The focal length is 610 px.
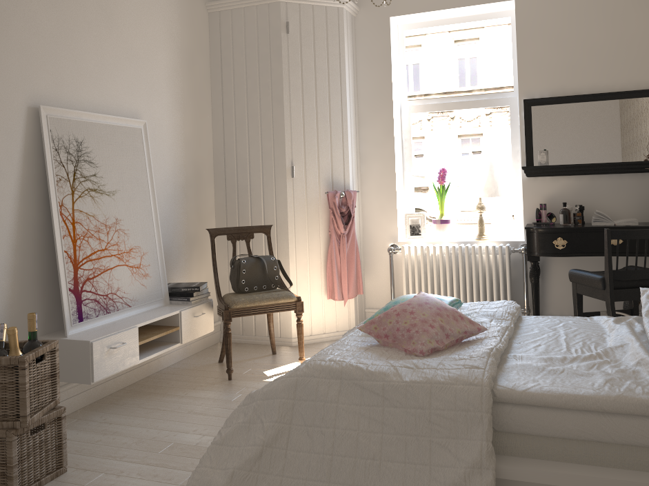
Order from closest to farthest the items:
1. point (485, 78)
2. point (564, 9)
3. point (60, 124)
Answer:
point (60, 124) → point (564, 9) → point (485, 78)

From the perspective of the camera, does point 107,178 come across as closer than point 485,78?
Yes

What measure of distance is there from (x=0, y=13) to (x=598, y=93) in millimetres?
3739

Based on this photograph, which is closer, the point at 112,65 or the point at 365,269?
the point at 112,65

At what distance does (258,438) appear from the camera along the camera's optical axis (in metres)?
2.14

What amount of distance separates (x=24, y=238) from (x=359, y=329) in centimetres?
173

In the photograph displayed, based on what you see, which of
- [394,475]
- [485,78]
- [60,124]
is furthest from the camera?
[485,78]

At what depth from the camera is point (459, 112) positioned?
4.81 m

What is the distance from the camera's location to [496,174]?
454 centimetres

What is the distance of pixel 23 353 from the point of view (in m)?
2.44

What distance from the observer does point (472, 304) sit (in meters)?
3.02

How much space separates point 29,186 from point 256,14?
7.18 feet

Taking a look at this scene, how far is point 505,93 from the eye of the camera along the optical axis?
15.3ft

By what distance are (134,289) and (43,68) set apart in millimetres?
1317

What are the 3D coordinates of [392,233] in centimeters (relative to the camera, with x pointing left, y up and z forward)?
(-54, 8, 484)

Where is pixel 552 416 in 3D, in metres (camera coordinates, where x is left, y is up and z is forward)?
(-0.70, -0.53, 1.93)

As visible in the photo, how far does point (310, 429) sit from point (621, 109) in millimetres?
3317

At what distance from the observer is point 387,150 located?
4.79 meters

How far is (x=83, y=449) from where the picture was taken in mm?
2853

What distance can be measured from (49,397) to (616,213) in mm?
3685

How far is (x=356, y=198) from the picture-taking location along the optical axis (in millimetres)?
4653

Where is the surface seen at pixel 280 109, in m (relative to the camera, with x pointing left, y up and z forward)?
(0.32, 0.98, 4.38)

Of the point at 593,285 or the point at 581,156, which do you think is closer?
the point at 593,285
